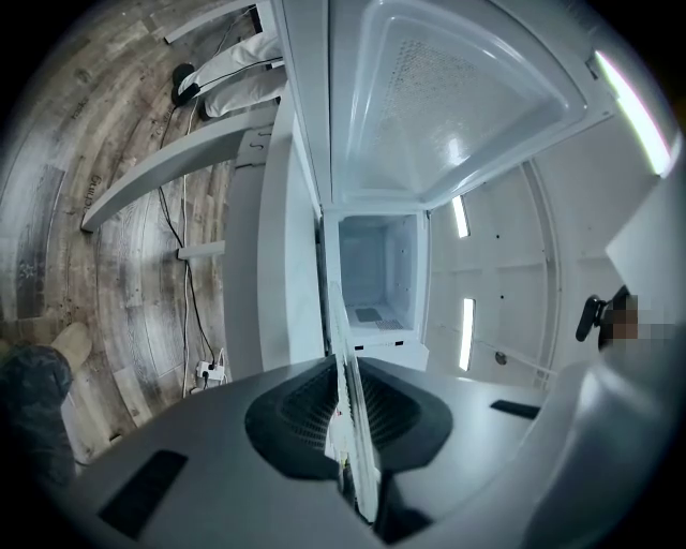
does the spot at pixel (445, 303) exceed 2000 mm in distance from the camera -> Yes
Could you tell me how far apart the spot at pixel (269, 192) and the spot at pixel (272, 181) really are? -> 11 mm
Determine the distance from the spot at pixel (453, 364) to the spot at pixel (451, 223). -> 3363 mm
